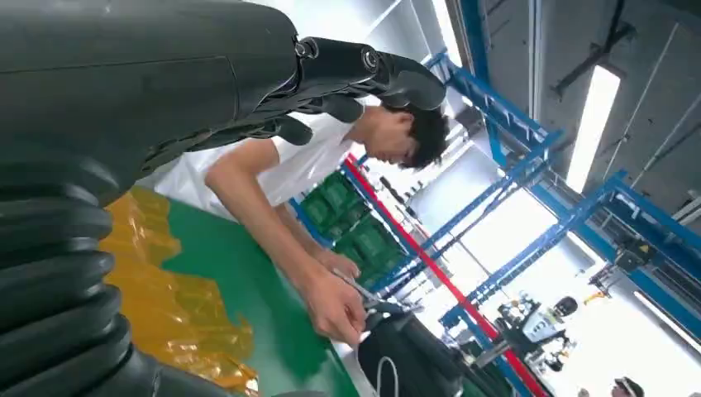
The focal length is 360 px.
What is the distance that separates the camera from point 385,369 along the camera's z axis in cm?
64.5

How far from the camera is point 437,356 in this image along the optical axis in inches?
24.86

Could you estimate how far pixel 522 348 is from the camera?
329.1 cm

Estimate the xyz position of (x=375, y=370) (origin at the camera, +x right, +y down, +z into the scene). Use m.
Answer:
(0.036, 0.314, 0.654)

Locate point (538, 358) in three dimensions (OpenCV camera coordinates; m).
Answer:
(1.743, 1.512, 3.360)

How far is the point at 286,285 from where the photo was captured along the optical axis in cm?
64.9

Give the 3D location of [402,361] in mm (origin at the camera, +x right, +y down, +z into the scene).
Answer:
(85, 293, 642)

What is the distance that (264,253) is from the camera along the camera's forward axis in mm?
665

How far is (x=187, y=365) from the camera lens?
34.9cm

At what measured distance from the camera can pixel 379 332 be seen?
2.253ft

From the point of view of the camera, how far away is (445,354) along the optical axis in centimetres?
62.8

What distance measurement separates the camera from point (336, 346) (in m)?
0.653
